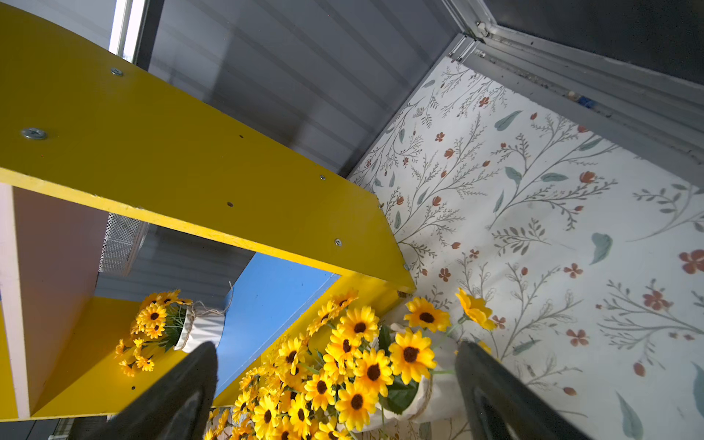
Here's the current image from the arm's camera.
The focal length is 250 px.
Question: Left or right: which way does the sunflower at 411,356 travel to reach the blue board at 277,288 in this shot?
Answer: Left

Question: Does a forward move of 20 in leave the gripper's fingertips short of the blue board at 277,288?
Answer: No

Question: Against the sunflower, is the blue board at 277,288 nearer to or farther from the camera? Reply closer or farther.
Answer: Farther

